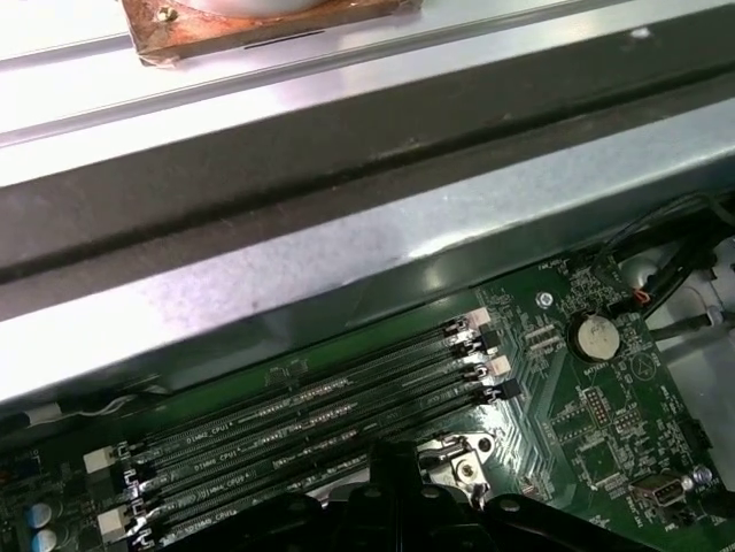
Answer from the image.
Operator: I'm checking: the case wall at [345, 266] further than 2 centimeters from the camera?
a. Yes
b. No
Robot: a. Yes
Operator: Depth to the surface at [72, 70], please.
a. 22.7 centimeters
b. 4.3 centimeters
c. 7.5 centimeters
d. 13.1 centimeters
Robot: a. 22.7 centimeters
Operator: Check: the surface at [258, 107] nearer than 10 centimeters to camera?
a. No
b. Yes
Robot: a. No
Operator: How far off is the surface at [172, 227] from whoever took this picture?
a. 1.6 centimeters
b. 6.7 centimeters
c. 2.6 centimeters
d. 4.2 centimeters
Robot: d. 4.2 centimeters
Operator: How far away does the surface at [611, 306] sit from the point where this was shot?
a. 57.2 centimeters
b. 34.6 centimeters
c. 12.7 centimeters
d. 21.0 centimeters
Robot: d. 21.0 centimeters
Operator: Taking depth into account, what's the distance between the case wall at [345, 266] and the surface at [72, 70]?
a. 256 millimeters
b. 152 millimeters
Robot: a. 256 millimeters
